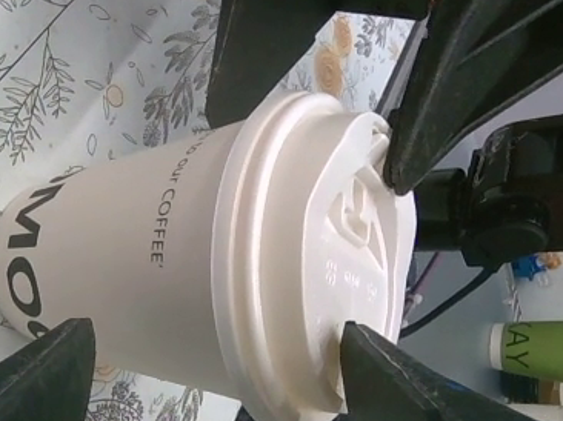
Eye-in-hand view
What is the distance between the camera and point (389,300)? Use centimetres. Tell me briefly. From the lens, point (389,300) is about 18.4 centimetres away.
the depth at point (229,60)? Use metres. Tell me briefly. Point (229,60) appears at a camera distance of 0.202 metres.
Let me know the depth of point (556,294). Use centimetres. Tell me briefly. In this image, the depth of point (556,294) is roughly 271.6 centimetres.
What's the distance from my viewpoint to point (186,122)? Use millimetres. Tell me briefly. Measured from the camera, point (186,122) is 292 millimetres away.
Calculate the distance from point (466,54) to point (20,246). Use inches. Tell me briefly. The vector from point (466,54) to point (20,246) has a length of 5.6 inches.
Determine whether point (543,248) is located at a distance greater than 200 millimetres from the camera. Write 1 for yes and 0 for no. 1
